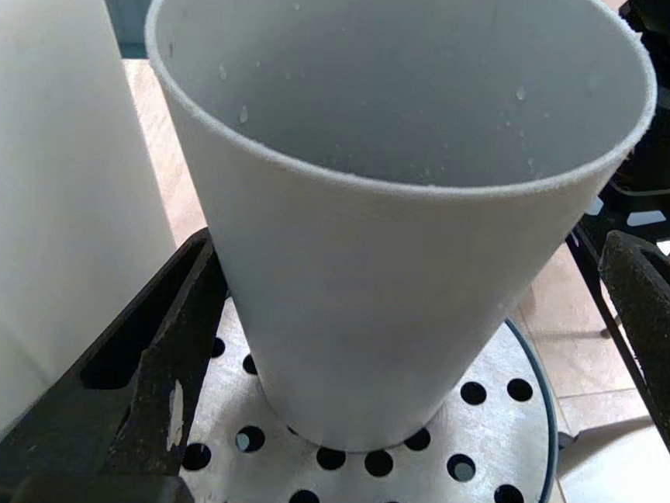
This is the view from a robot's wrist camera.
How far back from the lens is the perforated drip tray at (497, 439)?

about 157 mm

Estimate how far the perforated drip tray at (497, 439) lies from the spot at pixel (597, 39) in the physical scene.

about 121 mm

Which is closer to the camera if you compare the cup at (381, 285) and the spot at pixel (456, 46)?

the cup at (381, 285)

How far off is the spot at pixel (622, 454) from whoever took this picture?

about 698 mm

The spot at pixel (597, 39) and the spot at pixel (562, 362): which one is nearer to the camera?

the spot at pixel (597, 39)

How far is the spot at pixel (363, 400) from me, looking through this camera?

about 115 mm

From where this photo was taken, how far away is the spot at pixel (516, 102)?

about 109 mm

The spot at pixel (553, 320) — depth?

about 1251 mm

